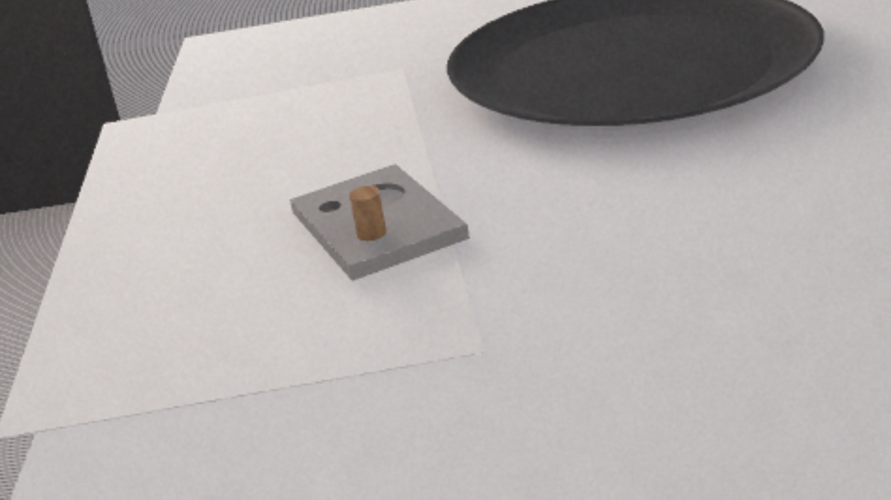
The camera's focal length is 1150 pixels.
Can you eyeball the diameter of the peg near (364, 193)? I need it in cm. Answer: 1.8 cm
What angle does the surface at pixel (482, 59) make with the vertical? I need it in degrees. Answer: 70 degrees
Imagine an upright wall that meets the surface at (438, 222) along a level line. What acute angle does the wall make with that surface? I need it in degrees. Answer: 89 degrees
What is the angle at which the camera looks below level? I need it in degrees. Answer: 30 degrees
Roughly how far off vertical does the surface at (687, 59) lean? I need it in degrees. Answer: 90 degrees
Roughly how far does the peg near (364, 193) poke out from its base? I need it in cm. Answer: 2.8 cm
